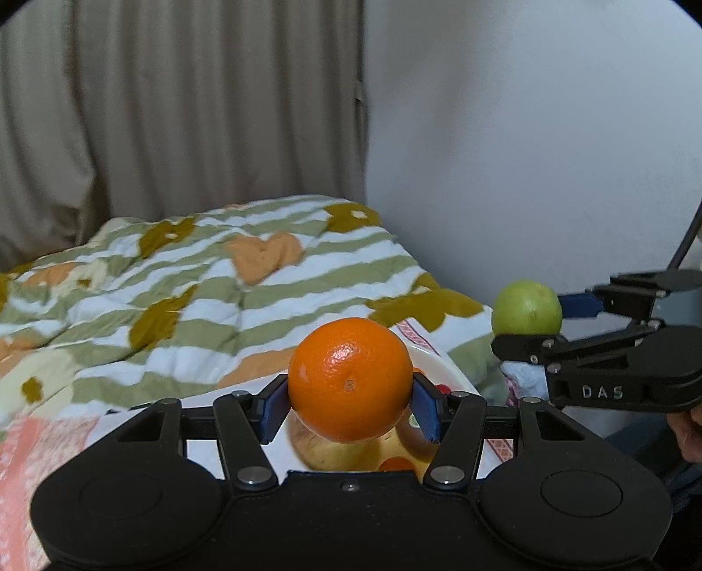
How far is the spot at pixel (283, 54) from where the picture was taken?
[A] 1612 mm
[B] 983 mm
B
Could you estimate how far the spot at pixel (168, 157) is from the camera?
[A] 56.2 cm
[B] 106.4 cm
B
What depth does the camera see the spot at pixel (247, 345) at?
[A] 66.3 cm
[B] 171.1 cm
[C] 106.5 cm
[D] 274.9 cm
A
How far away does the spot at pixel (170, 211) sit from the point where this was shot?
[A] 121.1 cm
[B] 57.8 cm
A
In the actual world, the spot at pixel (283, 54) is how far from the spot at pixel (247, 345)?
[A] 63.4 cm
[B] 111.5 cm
B
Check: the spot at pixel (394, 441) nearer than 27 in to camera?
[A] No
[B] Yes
B
